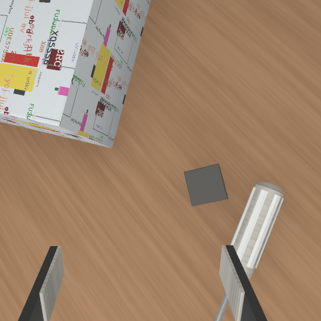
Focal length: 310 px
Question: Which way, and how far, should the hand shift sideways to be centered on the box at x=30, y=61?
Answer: 58 millimetres left.

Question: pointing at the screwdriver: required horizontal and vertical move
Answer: 62 millimetres right and 7 millimetres up.

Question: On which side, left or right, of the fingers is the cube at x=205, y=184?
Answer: Right.

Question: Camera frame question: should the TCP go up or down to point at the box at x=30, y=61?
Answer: Up.

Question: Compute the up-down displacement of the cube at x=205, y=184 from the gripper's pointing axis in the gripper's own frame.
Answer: 27 millimetres up.

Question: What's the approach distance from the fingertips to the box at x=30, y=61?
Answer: Roughly 40 millimetres.

